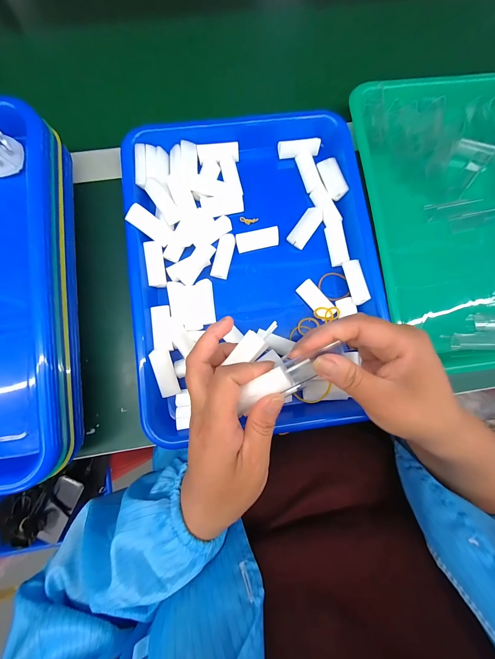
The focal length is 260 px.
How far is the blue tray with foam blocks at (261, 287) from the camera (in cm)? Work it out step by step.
Edges: (183, 122), (180, 447)
Physical span ≈ 34.2 cm
Span in the image = √((183 - 180)² + (447 - 122)²) = 325 px
Depth = focal length × physical span / span in the image = 260 × 34.2 / 325 = 27.4 cm
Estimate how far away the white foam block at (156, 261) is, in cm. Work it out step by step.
Edges: (151, 241), (158, 287)
Physical span ≈ 4.9 cm
Span in the image = √((158 - 151)² + (287 - 241)²) = 47 px
Depth = focal length × physical span / span in the image = 260 × 4.9 / 47 = 27.1 cm
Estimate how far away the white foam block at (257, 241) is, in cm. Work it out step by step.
Edges: (236, 244), (278, 235)
Physical span ≈ 4.7 cm
Span in the image = √((278 - 236)² + (244 - 235)²) = 43 px
Depth = focal length × physical span / span in the image = 260 × 4.7 / 43 = 28.4 cm
